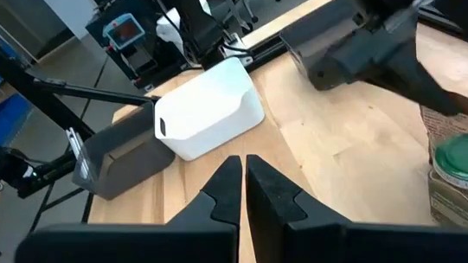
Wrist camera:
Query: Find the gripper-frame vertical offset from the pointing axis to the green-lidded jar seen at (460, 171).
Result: down: 52 mm
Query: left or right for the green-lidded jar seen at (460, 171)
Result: right
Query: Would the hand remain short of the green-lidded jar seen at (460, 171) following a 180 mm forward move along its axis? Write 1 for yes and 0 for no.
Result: 0
